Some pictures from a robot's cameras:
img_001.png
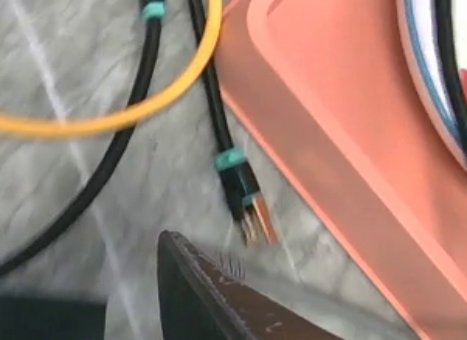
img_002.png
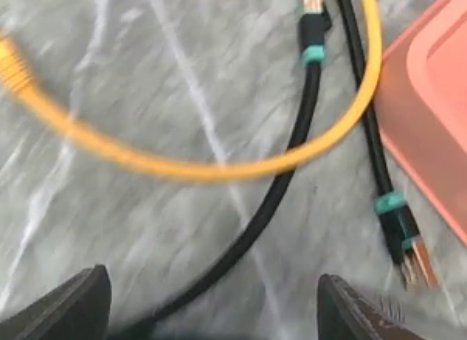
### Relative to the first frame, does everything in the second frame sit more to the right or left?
right

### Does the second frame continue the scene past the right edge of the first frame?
no

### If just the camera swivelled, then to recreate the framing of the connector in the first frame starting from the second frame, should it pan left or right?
right

